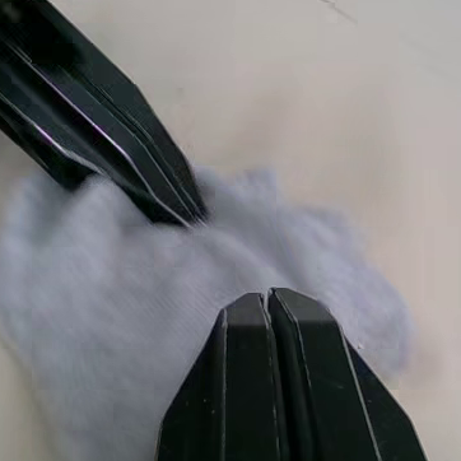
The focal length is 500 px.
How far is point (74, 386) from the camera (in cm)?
10.3
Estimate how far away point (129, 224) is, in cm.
12.7
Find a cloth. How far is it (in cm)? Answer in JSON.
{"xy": [106, 299], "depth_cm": 11.2}
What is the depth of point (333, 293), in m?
0.115
